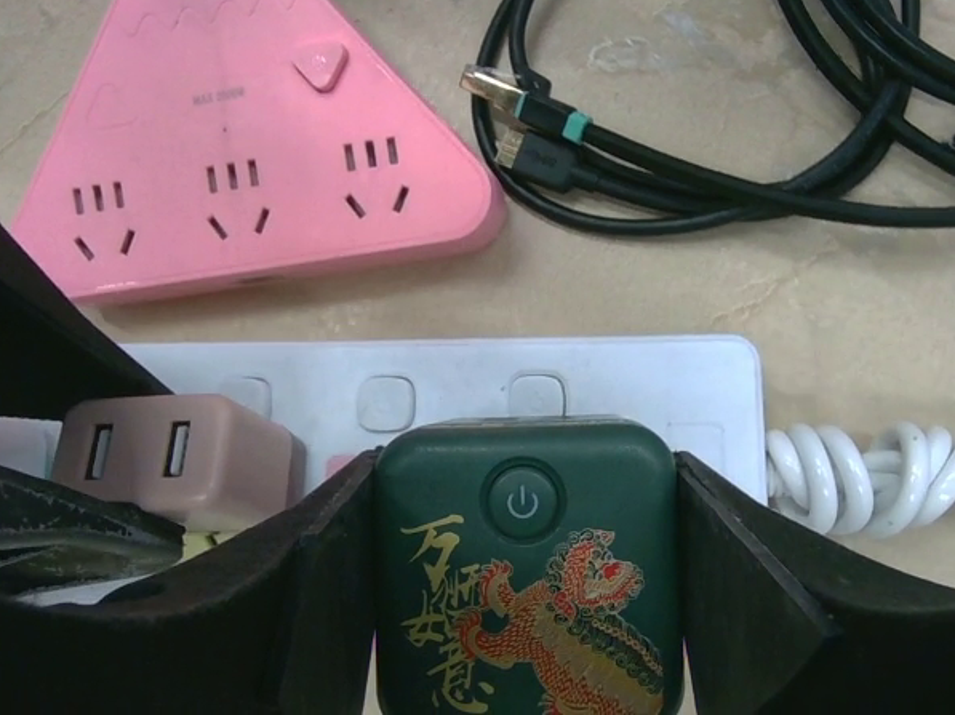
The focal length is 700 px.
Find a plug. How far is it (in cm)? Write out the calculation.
Position in the image: (179, 455)
Edge pixels: (68, 414), (286, 492)
Apparent size = sqrt((286 - 68)^2 + (492 - 414)^2) = 232 px
Actual size: about 5.0 cm
Distance from the camera = focal length * actual size / apparent size = 700 * 5.0 / 232 = 15.1 cm
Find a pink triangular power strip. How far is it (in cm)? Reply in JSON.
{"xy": [250, 162], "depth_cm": 20.1}
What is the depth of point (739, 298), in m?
0.22
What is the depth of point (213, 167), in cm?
20.2
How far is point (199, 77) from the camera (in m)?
0.20
